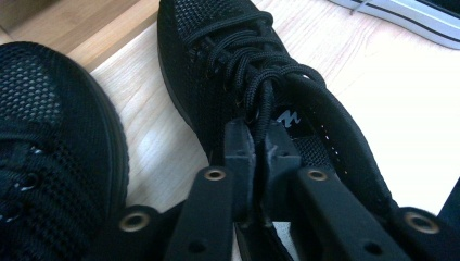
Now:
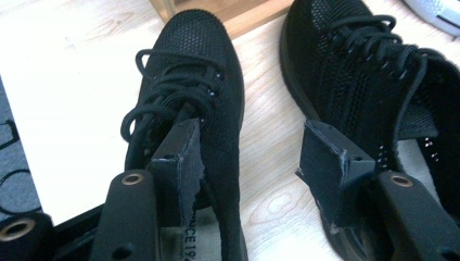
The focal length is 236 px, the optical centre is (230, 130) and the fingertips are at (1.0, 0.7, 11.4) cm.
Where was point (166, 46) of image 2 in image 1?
out of view
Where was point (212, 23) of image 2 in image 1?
[36, 61]
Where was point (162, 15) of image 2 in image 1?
out of view
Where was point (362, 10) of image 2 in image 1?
[235, 5]
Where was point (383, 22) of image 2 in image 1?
[257, 21]
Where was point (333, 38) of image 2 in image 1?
[197, 55]
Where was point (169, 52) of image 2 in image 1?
out of view
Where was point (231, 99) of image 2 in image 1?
[74, 174]
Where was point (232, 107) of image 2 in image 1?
[81, 182]
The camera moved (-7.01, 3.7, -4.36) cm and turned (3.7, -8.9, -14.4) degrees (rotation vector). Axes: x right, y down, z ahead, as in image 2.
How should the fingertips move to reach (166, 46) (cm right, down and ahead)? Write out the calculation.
Match in image 1: out of view, so can't triangulate
Depth ~ 19.4 cm
Right of the camera = (x - centre x) * depth / focal length = (166 - 230) * 19.4 / 236 = -5.3 cm
Down from the camera = (y - centre y) * depth / focal length = (46 - 130) * 19.4 / 236 = -6.9 cm
Offset = (right, down, depth) - fingertips = (-5.3, -6.9, 19.4) - (1.0, 0.7, 11.4) = (-6.3, -7.6, 8.0) cm
Between the fingers? no
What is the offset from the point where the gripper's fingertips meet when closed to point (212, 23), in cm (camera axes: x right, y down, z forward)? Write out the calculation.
Match in image 1: (36, 61)
Lens distortion: small
Corrected for the turn = (36, 61) rotated by (-3.7, 8.9, 14.4) degrees = (112, 47)
Disparity in x = 112 - 212 = -100 px
Pixels from centre = 112 - 230 = -118 px
Depth = (focal length * move right - pixels from centre * move ahead) / disparity = (236 * (-7.01) - (-118) * (-4.36)) / (-100) = (-1654.36 - 514.48) / (-100) = -2168.84 / (-100) = 21.7 cm
Right of the camera = (x - centre x) * depth / focal length = (212 - 230) * 21.7 / 236 = -1.7 cm
Down from the camera = (y - centre y) * depth / focal length = (23 - 130) * 21.7 / 236 = -9.8 cm
Offset = (right, down, depth) - fingertips = (-1.7, -9.8, 21.7) - (1.0, 0.7, 11.4) = (-2.7, -10.5, 10.3) cm
Between the fingers? no
